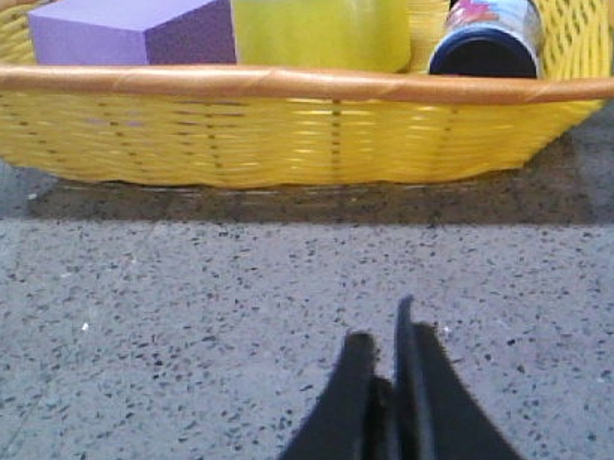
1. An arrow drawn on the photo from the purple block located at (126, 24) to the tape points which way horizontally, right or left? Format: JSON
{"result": "right"}
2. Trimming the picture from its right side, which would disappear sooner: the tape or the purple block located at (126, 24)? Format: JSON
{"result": "the tape"}
